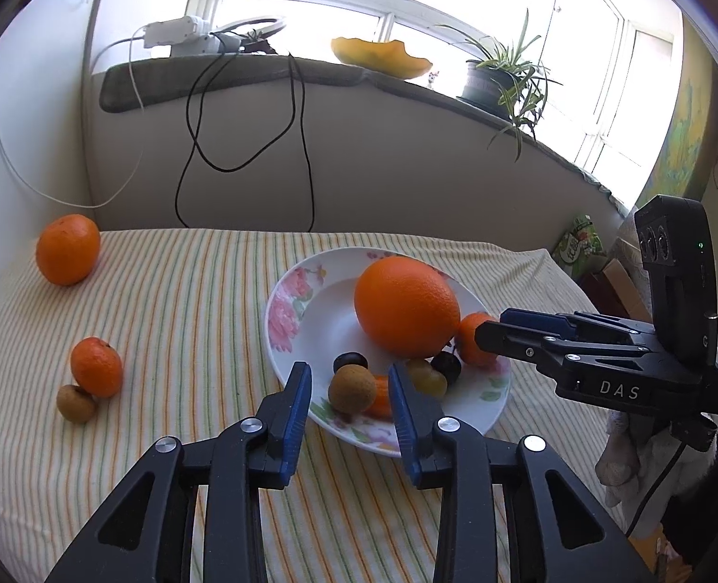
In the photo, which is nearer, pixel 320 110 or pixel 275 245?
pixel 275 245

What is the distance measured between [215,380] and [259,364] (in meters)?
0.03

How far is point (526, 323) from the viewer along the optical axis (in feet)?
0.57

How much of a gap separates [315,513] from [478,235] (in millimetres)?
647

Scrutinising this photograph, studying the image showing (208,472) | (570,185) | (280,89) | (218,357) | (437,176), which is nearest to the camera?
(208,472)

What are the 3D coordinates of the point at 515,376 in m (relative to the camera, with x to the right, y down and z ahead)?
(0.138, 0.074, 0.221)

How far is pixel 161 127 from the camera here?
303mm

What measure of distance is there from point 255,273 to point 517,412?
0.809 feet

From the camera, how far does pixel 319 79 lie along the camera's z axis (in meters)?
0.34

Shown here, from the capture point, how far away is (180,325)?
0.585 feet

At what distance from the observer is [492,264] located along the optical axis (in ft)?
1.16

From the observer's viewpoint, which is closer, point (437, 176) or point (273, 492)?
point (273, 492)

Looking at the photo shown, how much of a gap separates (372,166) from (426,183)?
115mm

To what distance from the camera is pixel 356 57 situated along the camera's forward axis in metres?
0.35

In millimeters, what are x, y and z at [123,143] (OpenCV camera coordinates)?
(-360, -232, 291)

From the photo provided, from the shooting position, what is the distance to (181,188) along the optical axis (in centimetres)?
38.1

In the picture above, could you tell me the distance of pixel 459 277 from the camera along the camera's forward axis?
31.2 cm
